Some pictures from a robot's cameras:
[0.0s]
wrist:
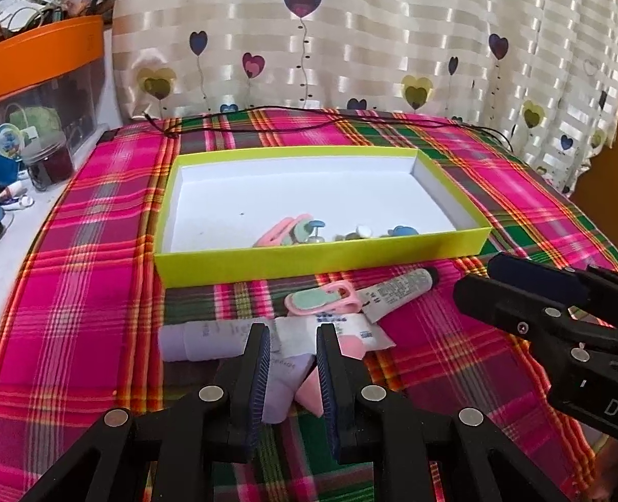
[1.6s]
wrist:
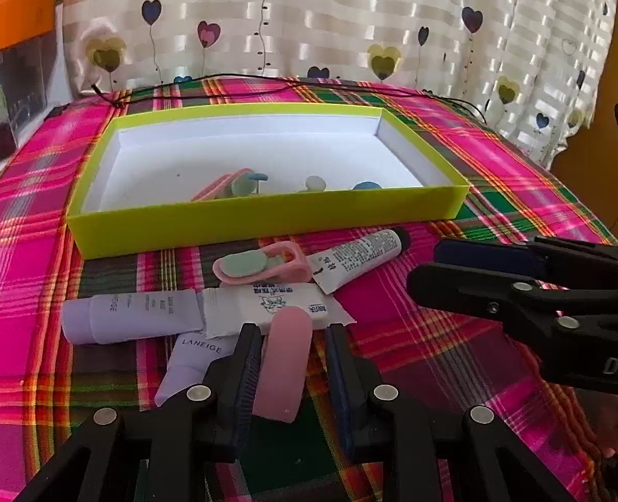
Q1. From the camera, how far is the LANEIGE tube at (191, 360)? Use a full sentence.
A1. The scene depth at the LANEIGE tube at (191, 360) is 0.115m.

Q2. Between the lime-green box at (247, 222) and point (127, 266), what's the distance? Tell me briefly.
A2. Straight-line distance, the lime-green box at (247, 222) to point (127, 266): 0.078m.

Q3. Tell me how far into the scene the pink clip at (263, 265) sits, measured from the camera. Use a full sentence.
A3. The distance from the camera to the pink clip at (263, 265) comes out to 0.154m.

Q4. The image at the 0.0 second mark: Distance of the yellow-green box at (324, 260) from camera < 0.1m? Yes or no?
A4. no

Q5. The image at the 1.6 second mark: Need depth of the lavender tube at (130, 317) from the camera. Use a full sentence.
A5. The lavender tube at (130, 317) has a depth from the camera of 0.124m.

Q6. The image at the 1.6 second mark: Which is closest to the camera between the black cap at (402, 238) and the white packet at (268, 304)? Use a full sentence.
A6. Between the black cap at (402, 238) and the white packet at (268, 304), the one closer to the camera is the white packet.

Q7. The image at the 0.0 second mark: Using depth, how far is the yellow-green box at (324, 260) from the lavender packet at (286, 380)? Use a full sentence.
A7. Taking depth into account, the yellow-green box at (324, 260) and the lavender packet at (286, 380) are 0.100m apart.

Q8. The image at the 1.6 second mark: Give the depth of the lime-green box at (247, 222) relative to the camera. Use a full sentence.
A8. Measured from the camera, the lime-green box at (247, 222) is 0.184m away.

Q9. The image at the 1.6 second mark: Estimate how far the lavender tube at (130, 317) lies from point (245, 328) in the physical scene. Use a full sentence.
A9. Between point (245, 328) and the lavender tube at (130, 317), the distance is 0.060m.

